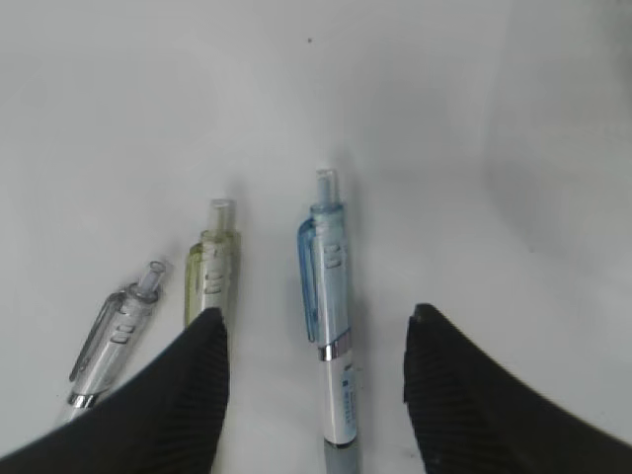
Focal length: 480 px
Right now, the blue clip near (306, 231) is 4.3 cm from the gripper tips.
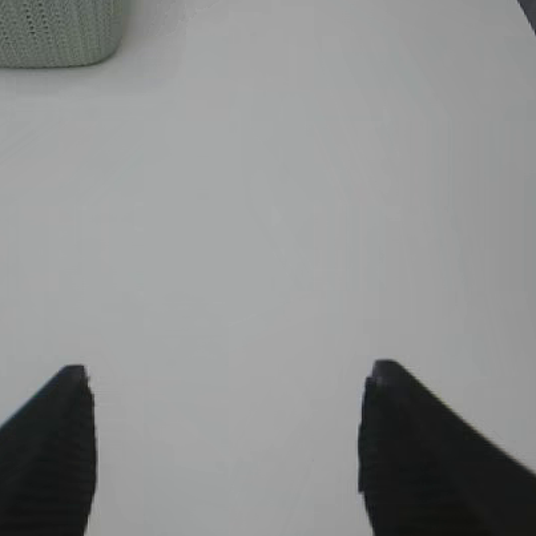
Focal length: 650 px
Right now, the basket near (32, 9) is 42.2 cm from the gripper tips.
